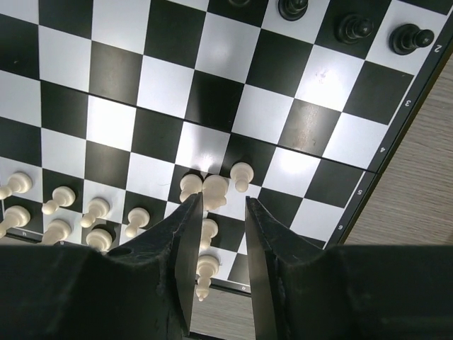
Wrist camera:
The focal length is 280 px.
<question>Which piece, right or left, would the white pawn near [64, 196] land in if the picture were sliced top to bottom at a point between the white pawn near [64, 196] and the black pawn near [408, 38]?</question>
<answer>left</answer>
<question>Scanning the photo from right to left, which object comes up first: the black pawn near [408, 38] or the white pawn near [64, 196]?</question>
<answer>the black pawn</answer>
